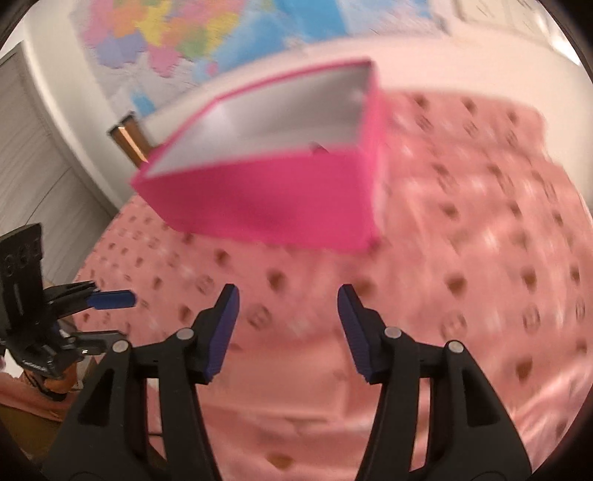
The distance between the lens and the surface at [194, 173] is eighteen centimetres.
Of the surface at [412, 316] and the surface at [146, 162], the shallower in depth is the surface at [412, 316].
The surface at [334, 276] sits nineteen centimetres from the camera.
